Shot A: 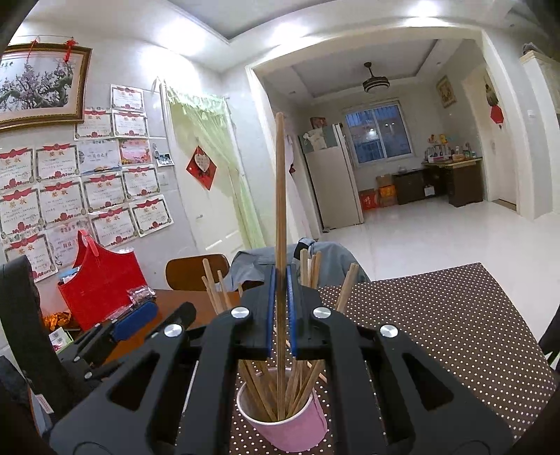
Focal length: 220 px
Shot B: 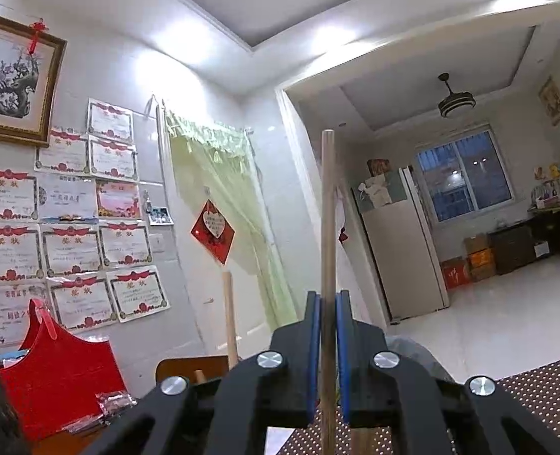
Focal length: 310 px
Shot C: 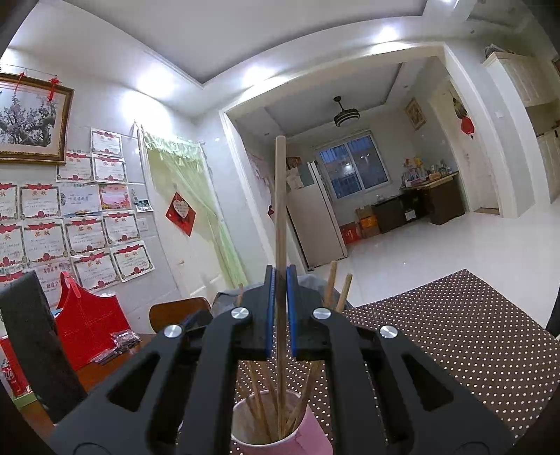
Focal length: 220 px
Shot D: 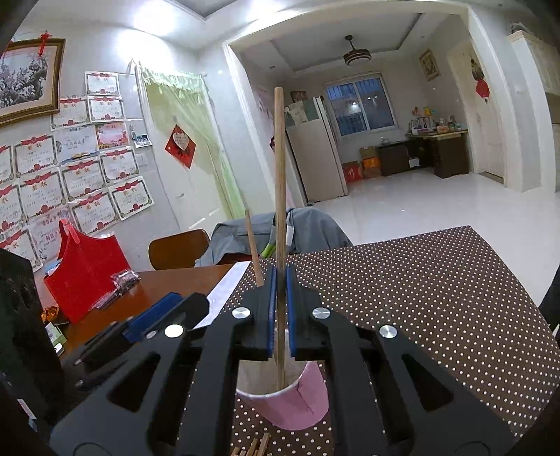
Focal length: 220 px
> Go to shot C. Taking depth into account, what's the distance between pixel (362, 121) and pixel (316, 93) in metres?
1.83
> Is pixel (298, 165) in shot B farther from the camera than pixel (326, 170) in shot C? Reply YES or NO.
NO.
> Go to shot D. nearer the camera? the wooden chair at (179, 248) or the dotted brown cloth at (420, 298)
dotted brown cloth
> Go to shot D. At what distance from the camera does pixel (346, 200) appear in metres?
3.35
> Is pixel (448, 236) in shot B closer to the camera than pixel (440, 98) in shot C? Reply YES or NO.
NO.
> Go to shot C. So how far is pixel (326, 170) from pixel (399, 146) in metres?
1.82
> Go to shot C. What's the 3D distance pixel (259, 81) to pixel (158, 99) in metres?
1.12
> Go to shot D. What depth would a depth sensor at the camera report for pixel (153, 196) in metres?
1.23
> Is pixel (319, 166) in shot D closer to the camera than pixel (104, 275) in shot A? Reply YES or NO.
NO.
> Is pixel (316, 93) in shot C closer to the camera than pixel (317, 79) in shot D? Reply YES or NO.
YES.
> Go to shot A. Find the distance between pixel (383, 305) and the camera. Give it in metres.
0.39
